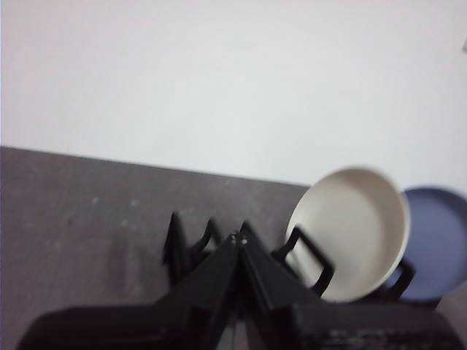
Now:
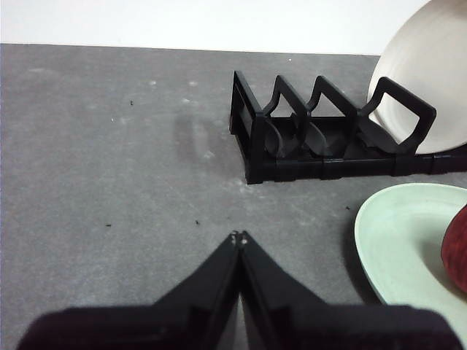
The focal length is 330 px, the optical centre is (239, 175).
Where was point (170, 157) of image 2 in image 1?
[99, 292]
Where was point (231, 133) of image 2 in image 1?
[163, 264]
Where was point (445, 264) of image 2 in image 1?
out of view
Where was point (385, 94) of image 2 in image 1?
[299, 239]
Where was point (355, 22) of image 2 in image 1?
[284, 158]
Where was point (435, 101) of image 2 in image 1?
[336, 255]
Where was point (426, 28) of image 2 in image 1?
[331, 190]
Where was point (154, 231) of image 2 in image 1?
out of view
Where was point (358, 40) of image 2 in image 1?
[286, 172]
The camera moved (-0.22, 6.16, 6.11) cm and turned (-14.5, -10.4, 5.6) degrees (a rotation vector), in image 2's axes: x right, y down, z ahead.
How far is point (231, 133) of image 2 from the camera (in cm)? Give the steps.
Same point in image 1: (163, 264)
Lens distortion: small
Corrected for the turn = (163, 264) rotated by (14.5, 10.4, -5.6) degrees = (230, 181)
Disparity in y = 181 - 133 = 48 px
Pixels from centre = 181 - 175 = 6 px
Depth = (focal length · move down - pixels from centre · move ahead) / disparity = (330 · 6.16 - 6 · 6.11) / 48 = (2032.8 - 36.66) / 48 = 1996.14 / 48 = 41.6 cm
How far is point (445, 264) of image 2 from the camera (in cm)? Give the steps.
Same point in image 1: out of view, so can't triangulate
Depth by eye ≈ 24.7 cm
